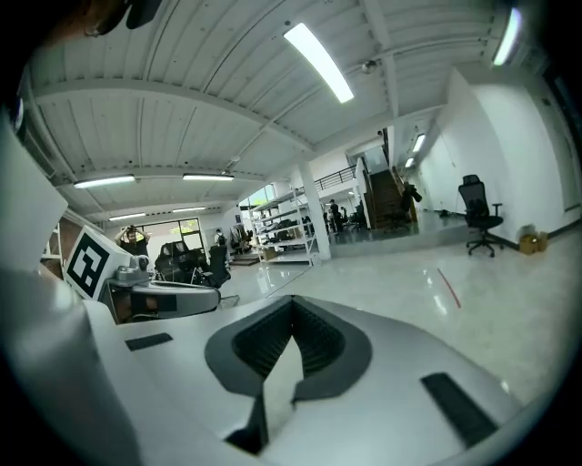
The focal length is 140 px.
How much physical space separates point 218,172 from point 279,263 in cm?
306.5

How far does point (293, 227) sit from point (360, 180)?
11.019ft

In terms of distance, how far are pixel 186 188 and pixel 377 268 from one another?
508.3 centimetres

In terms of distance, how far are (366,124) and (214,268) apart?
3888mm

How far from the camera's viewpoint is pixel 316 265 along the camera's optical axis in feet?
10.09

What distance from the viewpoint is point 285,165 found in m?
3.70

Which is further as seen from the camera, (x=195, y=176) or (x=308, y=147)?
(x=308, y=147)

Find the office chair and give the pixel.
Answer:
(477,216)

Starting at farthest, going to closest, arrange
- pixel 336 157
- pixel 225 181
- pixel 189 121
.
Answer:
1. pixel 336 157
2. pixel 225 181
3. pixel 189 121

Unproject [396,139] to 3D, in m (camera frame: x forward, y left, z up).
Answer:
(2.727, -2.715, 2.397)

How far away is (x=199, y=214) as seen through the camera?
4.97 metres

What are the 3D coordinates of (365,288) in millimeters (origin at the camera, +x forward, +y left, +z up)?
(1570, -923, -751)

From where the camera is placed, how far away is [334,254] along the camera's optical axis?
3.39 m

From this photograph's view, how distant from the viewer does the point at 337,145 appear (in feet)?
9.04

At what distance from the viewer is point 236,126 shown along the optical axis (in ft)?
6.19

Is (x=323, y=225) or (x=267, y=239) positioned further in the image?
(x=267, y=239)

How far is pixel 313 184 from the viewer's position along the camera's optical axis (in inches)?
133.31

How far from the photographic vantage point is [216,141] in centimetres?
209.8
